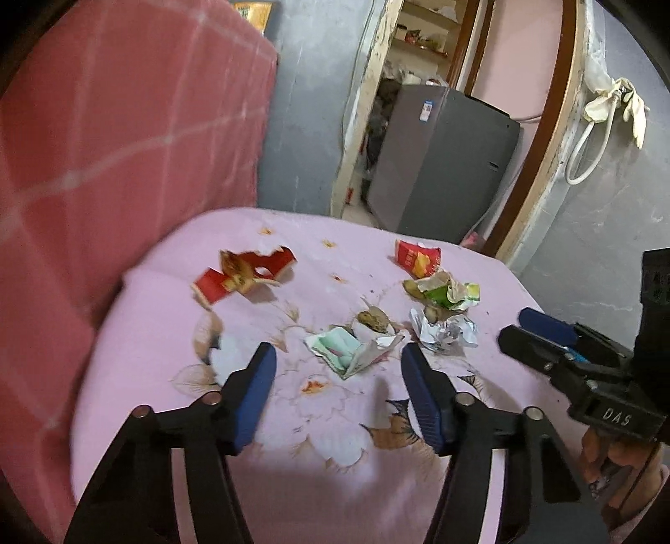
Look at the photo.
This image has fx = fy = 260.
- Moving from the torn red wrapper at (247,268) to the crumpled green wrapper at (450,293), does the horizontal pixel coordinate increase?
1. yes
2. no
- 1. yes
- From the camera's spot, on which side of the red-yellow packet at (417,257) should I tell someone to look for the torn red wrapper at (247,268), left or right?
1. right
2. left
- 2. left
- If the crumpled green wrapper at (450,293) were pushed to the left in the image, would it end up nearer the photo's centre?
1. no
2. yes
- 2. yes
